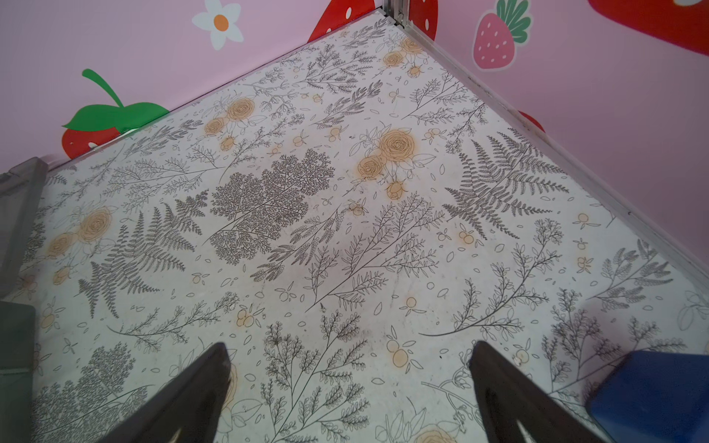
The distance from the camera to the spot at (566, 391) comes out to 18 cm.
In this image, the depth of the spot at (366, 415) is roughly 19 cm.
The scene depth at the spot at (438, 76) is 32 cm.
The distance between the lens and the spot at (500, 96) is 35 cm.
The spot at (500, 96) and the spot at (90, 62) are 53 cm apart.
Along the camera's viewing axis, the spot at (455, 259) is 23 cm out.
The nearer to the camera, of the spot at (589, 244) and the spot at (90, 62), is the spot at (589, 244).
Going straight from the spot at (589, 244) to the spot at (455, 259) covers 12 cm.
